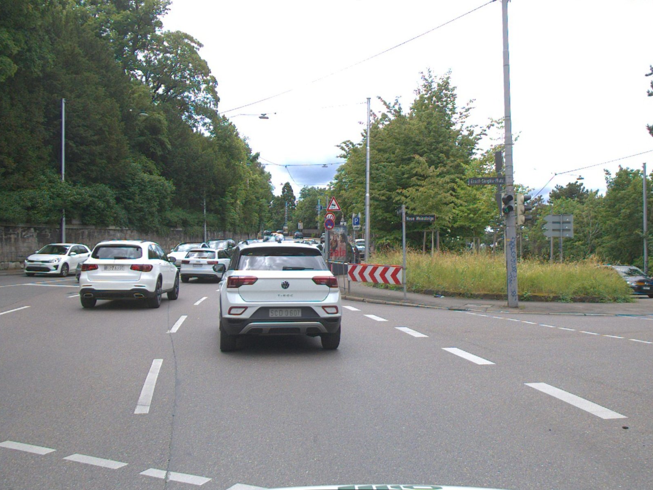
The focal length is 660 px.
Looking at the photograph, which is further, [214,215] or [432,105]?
[214,215]

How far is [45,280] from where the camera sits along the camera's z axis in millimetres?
26354

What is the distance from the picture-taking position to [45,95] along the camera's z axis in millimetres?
37180

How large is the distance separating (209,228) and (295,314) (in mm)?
56635

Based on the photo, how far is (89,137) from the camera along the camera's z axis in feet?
128

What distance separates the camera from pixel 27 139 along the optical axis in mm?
34020

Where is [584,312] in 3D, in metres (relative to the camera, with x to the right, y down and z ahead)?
(6.94, 1.72, 17.48)

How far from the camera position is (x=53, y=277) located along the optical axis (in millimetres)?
29579

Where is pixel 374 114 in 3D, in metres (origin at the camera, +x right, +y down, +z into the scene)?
(3.12, -8.12, 43.03)

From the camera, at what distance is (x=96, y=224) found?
41.1 meters

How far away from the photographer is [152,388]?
711cm

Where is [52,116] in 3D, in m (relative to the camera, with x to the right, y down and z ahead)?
(-15.10, -6.75, 37.07)

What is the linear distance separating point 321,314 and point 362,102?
28.0m

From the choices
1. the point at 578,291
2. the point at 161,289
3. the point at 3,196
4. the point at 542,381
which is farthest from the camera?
the point at 3,196

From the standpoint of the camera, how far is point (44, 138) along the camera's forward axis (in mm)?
35952

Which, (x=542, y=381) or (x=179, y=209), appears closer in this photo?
(x=542, y=381)

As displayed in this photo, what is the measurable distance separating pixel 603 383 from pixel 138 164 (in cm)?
4247

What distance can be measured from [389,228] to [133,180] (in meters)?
18.2

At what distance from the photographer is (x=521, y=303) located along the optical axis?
750 inches

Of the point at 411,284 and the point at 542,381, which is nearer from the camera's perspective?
the point at 542,381

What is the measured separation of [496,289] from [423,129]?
738 inches

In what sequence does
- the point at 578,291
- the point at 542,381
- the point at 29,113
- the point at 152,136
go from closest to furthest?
the point at 542,381 < the point at 578,291 < the point at 29,113 < the point at 152,136

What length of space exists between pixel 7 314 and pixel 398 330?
904 centimetres
